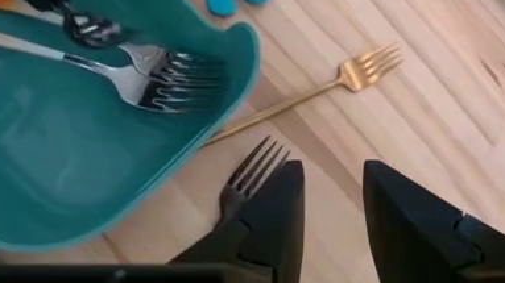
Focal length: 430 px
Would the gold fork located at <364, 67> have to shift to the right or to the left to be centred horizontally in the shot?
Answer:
Left
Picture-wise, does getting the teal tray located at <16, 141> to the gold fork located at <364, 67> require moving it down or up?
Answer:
Up
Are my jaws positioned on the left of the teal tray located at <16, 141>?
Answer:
No
